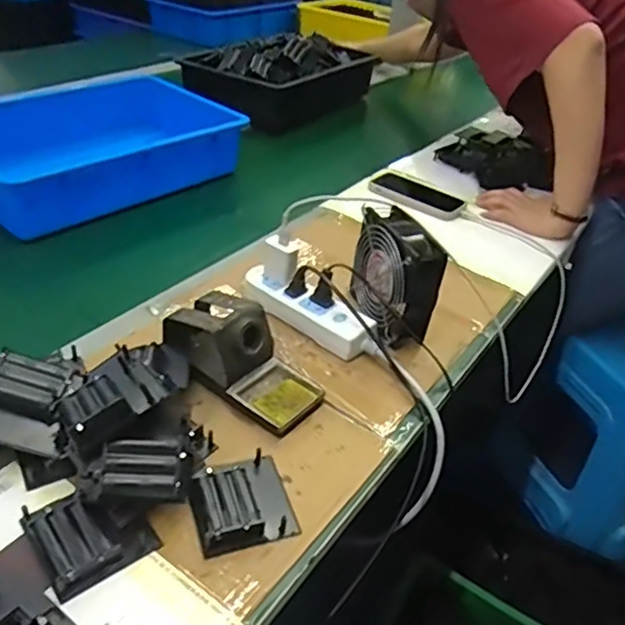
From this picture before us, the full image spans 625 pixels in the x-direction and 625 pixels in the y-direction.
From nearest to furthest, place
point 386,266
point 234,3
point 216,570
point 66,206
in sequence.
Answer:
point 216,570 < point 386,266 < point 66,206 < point 234,3

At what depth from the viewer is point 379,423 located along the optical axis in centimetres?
59.4

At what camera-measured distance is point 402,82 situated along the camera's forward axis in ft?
5.652

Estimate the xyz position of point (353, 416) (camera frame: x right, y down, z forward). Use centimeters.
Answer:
(4.0, 10.1, 59.7)

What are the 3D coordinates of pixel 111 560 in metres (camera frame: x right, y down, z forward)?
(-0.146, 0.179, 0.442)

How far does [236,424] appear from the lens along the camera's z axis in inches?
22.50

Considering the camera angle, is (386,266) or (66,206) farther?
(66,206)

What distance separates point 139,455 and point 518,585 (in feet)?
2.927

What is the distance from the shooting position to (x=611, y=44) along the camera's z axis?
930 mm

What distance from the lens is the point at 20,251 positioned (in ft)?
2.603

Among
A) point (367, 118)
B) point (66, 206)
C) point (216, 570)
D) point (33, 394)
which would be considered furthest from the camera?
point (367, 118)

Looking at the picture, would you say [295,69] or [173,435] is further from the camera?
[295,69]

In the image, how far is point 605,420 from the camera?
1.167m

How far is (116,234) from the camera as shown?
846 mm

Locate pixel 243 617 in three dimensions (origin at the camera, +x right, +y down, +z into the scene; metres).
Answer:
(-0.048, 0.214, 0.428)

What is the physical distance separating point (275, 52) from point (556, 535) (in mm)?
1118

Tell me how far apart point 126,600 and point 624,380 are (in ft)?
3.128

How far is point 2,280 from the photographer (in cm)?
77.0

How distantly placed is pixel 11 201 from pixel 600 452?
43.49 inches

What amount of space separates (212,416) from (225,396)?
0.024 metres

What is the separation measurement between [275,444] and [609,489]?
893 mm

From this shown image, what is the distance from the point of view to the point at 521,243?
2.959ft

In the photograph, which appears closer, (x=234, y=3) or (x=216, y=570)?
(x=216, y=570)
